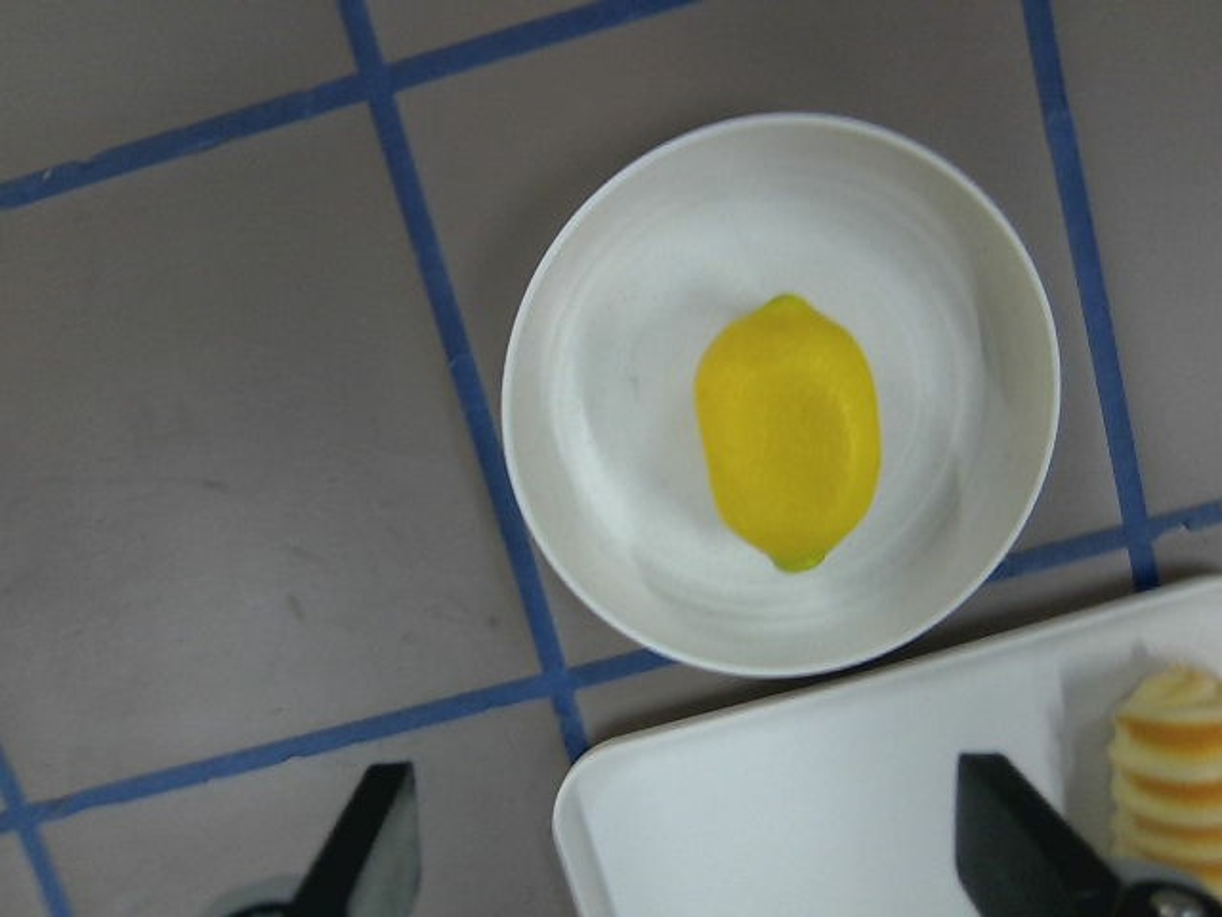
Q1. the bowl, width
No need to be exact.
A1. 20 centimeters.

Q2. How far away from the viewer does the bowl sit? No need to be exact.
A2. 32 centimeters.

